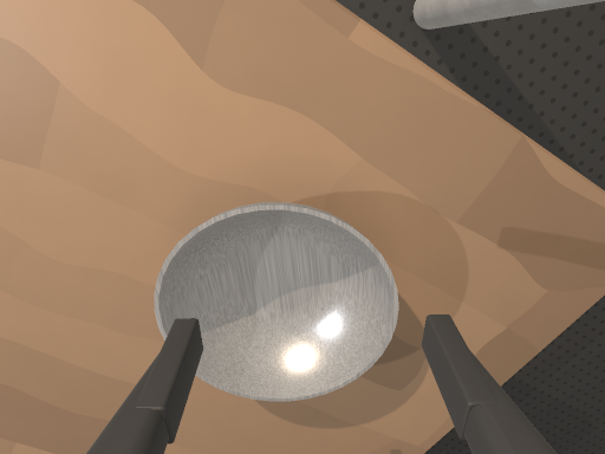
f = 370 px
[INFO] point (444,224) ↔ the bowl seen at (280,300) distance: 0.14 meters
[INFO] Distance (point (182,192), point (34,404)): 0.27 meters
[INFO] nearer item, point (78,130) vs point (34,404): point (78,130)
[INFO] the bowl seen at (280,300) depth: 0.29 meters
[INFO] depth of point (213,439): 0.36 meters
[INFO] greater camera distance (point (262,326), point (182,192)): point (262,326)
[INFO] point (444,224) distance from lens: 0.26 meters
